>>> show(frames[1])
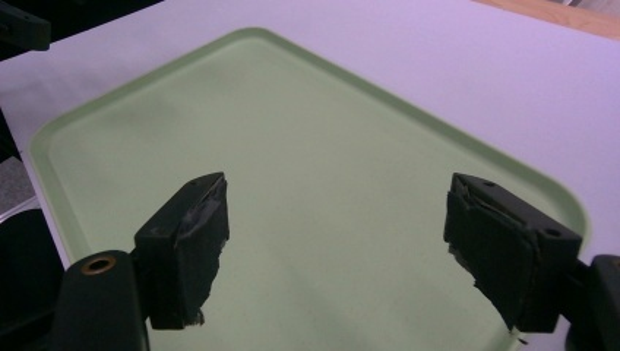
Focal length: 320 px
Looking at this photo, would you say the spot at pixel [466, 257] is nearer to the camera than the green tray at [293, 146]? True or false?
true
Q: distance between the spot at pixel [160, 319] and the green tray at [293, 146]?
About 8.1 in apart.
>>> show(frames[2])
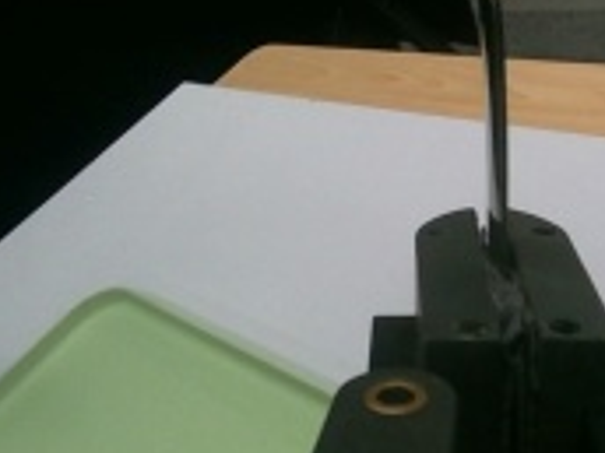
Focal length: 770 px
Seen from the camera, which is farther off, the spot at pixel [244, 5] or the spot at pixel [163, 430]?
That would be the spot at pixel [244, 5].
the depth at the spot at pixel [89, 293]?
23.0 in or so.
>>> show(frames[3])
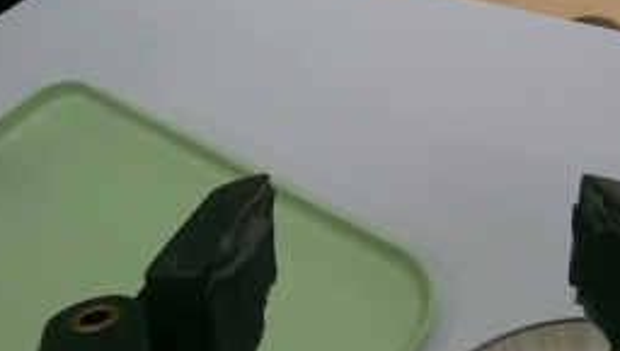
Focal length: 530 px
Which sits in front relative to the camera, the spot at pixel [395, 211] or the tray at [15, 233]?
Looks like the spot at pixel [395, 211].
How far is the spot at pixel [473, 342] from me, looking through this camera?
Somewhere near 9.4 in.
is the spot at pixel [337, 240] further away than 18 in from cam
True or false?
false
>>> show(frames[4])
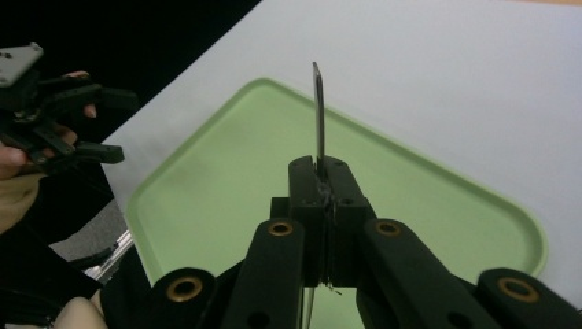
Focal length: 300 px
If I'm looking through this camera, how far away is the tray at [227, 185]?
It's 14.0 in away.
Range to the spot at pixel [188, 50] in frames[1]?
I'd say 15.0 in.
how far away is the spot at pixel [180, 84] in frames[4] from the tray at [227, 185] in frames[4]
roughly 11.0 in
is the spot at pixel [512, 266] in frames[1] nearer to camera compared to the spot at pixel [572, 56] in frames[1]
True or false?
true
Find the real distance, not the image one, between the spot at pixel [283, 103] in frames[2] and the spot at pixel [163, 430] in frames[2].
I get 12.5 in.
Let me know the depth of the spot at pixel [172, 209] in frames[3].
The depth is 13.6 in.
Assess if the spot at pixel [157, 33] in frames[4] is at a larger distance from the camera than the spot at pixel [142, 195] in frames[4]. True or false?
true
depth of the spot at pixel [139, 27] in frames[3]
It's roughly 20.0 in from the lens.
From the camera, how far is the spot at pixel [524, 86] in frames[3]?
That's 13.1 in.
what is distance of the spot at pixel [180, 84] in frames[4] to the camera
It's roughly 21.2 in from the lens.
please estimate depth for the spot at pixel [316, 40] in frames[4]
Roughly 17.4 in.
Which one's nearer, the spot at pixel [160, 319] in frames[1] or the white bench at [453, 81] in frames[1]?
The spot at pixel [160, 319] in frames[1] sits closer.
